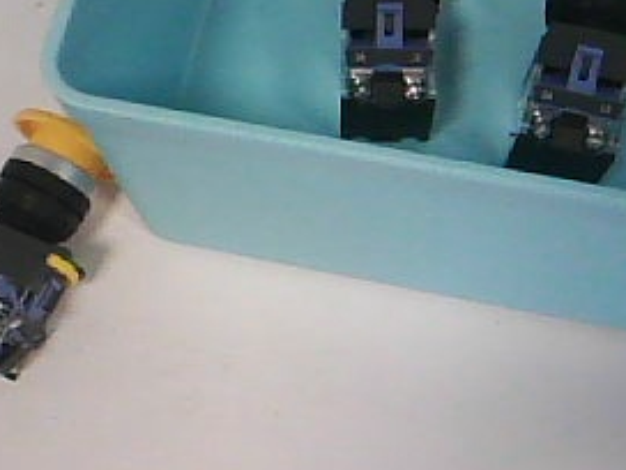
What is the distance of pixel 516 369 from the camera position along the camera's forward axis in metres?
0.353

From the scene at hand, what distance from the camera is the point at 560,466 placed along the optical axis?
13.45 inches

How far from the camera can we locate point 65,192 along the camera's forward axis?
1.135 ft

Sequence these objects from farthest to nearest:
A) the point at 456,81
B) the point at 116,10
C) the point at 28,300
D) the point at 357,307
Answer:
1. the point at 456,81
2. the point at 357,307
3. the point at 28,300
4. the point at 116,10

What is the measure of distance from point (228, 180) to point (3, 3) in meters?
0.145

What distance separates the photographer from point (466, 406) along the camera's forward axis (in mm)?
349

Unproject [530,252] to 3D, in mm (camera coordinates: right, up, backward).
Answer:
(59, -5, -308)

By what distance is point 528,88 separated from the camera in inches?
14.12

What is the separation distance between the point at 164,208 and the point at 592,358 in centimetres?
14.0

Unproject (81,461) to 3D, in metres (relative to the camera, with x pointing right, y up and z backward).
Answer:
(-0.070, -0.069, -0.340)

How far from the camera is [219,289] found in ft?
1.186

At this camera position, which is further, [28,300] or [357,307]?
[357,307]

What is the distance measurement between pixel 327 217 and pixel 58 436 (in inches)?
4.31

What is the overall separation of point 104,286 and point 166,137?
96 mm

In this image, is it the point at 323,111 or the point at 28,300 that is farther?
the point at 323,111

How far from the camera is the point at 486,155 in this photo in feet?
1.246

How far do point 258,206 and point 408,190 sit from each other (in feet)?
0.165

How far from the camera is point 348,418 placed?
0.347 metres

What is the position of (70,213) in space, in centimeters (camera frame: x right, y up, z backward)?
(-7.5, 0.7, -35.0)

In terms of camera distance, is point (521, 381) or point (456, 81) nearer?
point (521, 381)

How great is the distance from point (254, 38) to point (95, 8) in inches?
4.19

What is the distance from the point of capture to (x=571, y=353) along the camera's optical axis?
0.355 metres

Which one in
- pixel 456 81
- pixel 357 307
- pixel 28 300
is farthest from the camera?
pixel 456 81
